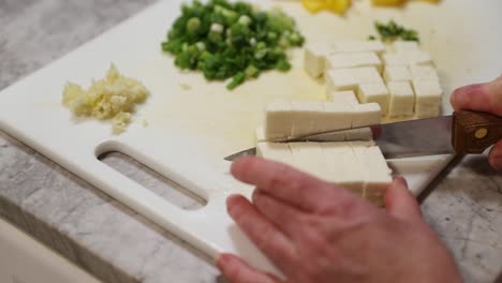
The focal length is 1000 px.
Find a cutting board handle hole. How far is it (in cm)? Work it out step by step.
Position in the image: (152, 180)
Edge pixels: (102, 153), (202, 207)
Span in the image = sqrt((202 - 102)^2 + (207 - 153)^2) = 114 px
Physical span: about 7.4 cm
Depth = focal length * physical span / span in the image = 1000 * 7.4 / 114 = 64.9 cm
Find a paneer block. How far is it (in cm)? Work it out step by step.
Position in the image: (316, 118)
Edge pixels: (265, 122), (380, 113)
Span in the image = sqrt((380 - 265)^2 + (122 - 113)^2) = 115 px
Physical span: about 7.4 cm
Depth = focal length * physical span / span in the image = 1000 * 7.4 / 115 = 64.3 cm
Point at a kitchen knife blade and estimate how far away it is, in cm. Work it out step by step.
Position in the image: (399, 137)
Edge pixels: (225, 159), (451, 135)
Span in the image = sqrt((451 - 225)^2 + (159 - 135)^2) = 227 px
Physical span: about 14.9 cm
Depth = focal length * physical span / span in the image = 1000 * 14.9 / 227 = 65.6 cm
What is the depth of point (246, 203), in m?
0.595
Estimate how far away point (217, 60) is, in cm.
73.4
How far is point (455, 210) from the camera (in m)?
0.638
